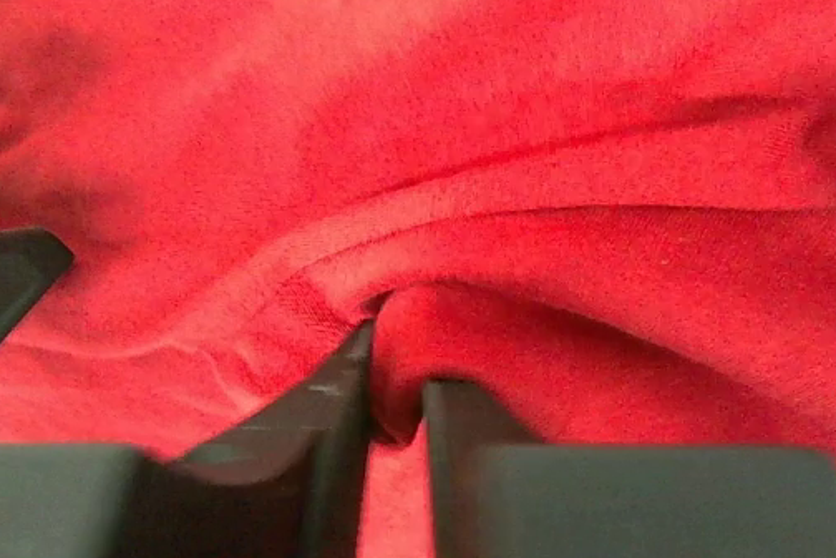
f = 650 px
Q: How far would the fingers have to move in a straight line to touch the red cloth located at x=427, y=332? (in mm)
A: 20
